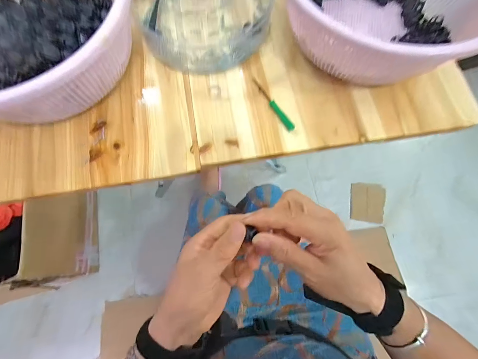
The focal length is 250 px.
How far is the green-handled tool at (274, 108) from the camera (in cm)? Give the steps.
Edge pixels: (253, 77), (293, 130)
Actual span parallel to the image plane ≈ 9.0 cm
Apparent span = √((293 - 253)² + (130 - 77)²) = 66 px
Distance from the camera = focal length · actual span / apparent span = 250 · 9.0 / 66 = 34.1 cm
